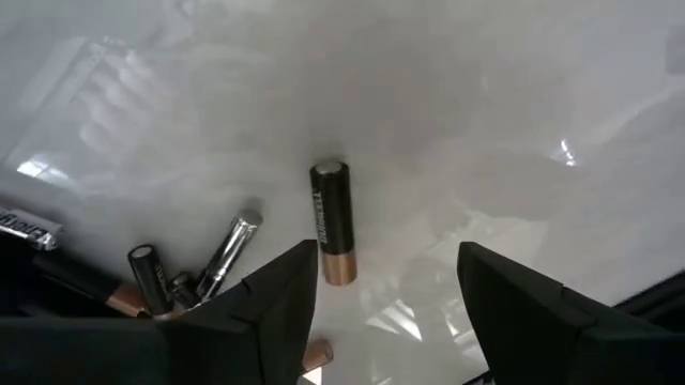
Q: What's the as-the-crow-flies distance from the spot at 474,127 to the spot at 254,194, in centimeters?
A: A straight line from the spot at 474,127 to the spot at 254,194 would be 8.7 centimeters long.
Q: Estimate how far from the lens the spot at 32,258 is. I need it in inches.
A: The spot at 32,258 has a depth from the camera of 5.3 inches.
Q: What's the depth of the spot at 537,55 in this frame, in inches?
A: The range from the camera to the spot at 537,55 is 4.5 inches.
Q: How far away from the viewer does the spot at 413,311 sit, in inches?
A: From where the picture was taken, the spot at 413,311 is about 6.9 inches away.
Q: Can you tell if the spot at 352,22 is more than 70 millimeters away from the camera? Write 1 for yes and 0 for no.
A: 1
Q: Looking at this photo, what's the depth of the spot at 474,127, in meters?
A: The estimated depth of the spot at 474,127 from the camera is 0.127 meters.
